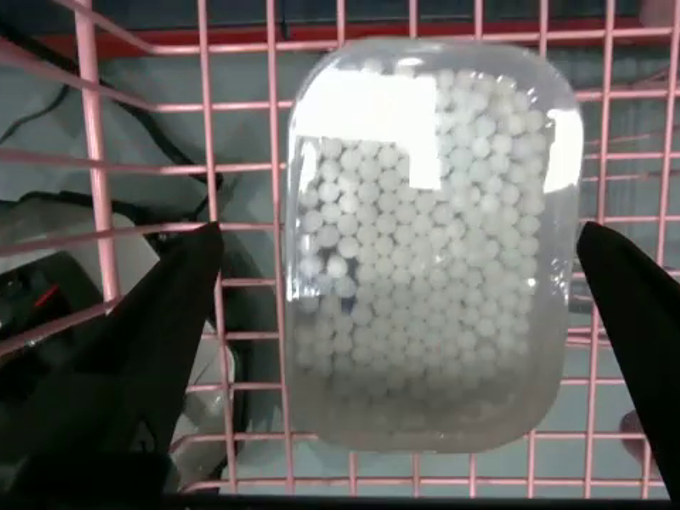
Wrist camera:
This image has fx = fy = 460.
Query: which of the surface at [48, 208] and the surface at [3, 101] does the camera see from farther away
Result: The surface at [3, 101].
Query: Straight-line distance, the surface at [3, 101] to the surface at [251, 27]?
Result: 51 centimeters.
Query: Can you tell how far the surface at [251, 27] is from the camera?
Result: 68 centimeters.
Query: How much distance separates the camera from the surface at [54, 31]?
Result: 72 centimeters.
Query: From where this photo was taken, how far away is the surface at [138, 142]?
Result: 82 centimeters.
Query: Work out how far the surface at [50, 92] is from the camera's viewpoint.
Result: 84 centimeters.
